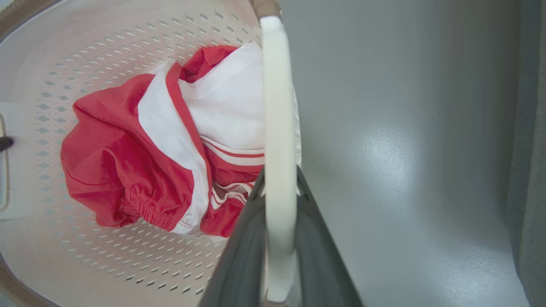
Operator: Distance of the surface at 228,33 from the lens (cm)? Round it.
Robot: 17
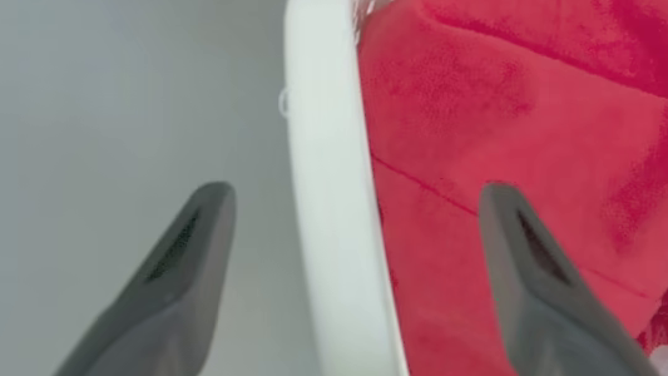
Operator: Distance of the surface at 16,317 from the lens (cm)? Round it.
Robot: 23
